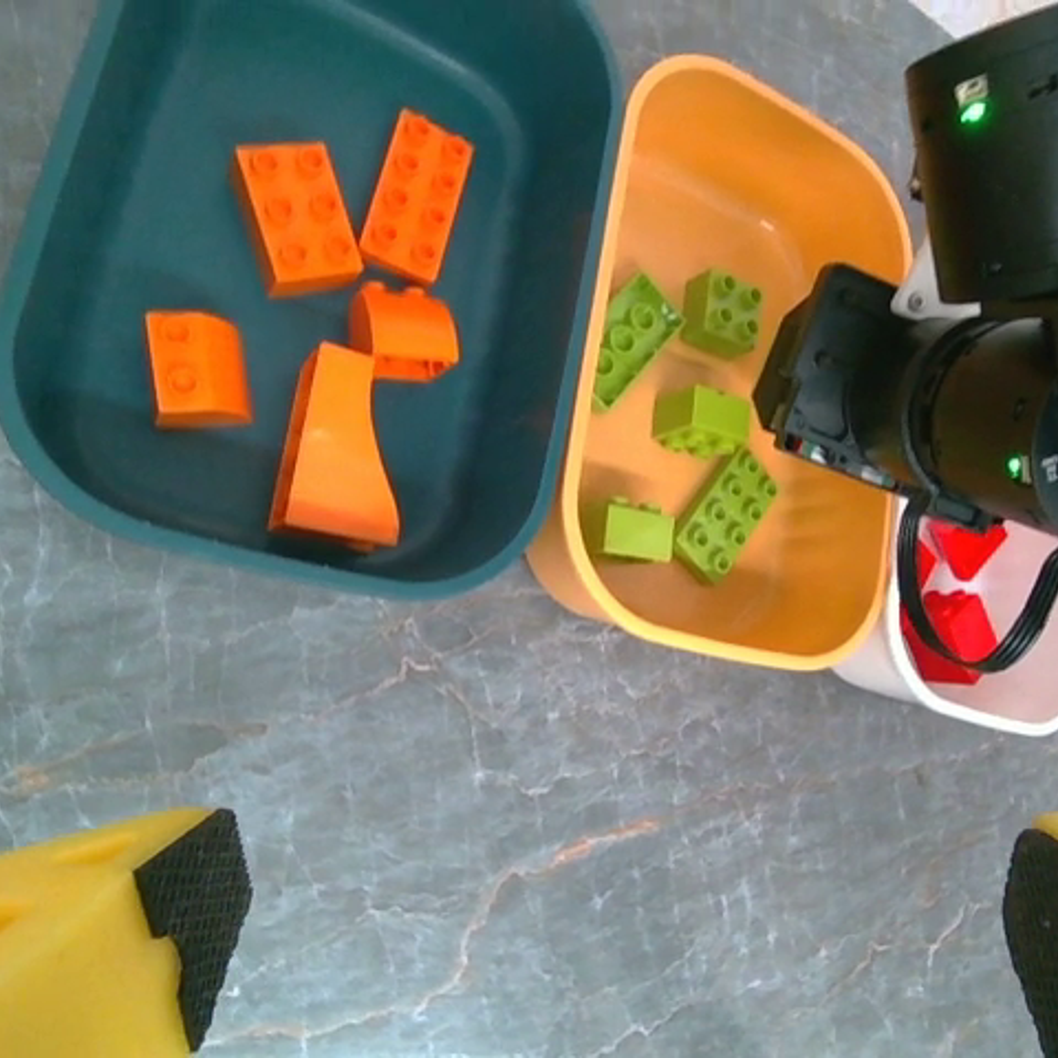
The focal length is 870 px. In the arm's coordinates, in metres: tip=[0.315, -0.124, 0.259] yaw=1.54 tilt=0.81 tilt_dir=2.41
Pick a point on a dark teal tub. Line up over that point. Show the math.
Dark teal tub: at (133, 230)
Where the gripper would land: (231, 717)
Gap right in the picture ≈ -0.040 m
Gap up in the picture ≈ 0.165 m
Picture right, in the arm's axes = (cos(yaw), sin(yaw)) = (cos(1.54), sin(1.54)) = (0.031, 1.000)
Picture up, in the arm's axes = (-sin(yaw), cos(yaw)) = (-1.000, 0.031)
Move = gap right × picture right + gap up × picture up = -0.040 × (0.031, 1.000) + 0.165 × (-1.000, 0.031) = (-0.166, -0.035) m
Target = tip + move = (0.315, -0.124) + (-0.166, -0.035) = (0.149, -0.159) m
Length of the move = √((-0.166)² + (-0.035)²) = 0.170 m
Lined up before moving (within 0.02 m)? 0.170 ≥ 0.02, so no
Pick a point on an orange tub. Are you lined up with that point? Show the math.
Orange tub: at (737, 181)
Where the gripper would land: (231, 717)
Gap right in the picture ≈ 0.214 m
Gap up in the picture ≈ 0.249 m
Picture right, in the arm's axes = (cos(yaw), sin(yaw)) = (cos(1.54), sin(1.54)) = (0.031, 1.000)
Picture up, in the arm's axes = (-sin(yaw), cos(yaw)) = (-1.000, 0.031)
Move = gap right × picture right + gap up × picture up = 0.214 × (0.031, 1.000) + 0.249 × (-1.000, 0.031) = (-0.242, 0.222) m
Target = tip + move = (0.315, -0.124) + (-0.242, 0.222) = (0.073, 0.098) m
Length of the move = √((-0.242)² + 0.222²) = 0.328 m
Lined up (within 0.02 m)? 0.328 ≥ 0.02, so no
